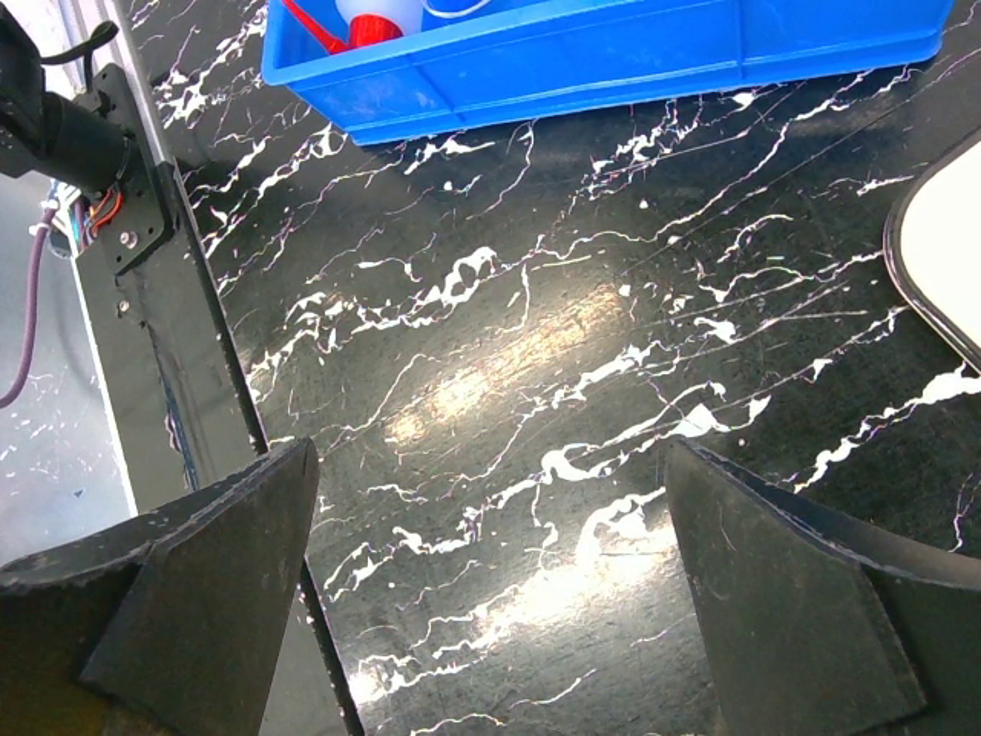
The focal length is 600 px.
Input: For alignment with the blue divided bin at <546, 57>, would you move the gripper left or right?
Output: right
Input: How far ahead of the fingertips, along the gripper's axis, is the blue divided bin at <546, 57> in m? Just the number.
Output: 0.238
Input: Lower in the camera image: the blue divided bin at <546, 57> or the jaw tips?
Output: the jaw tips
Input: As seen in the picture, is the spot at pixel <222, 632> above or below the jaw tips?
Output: below
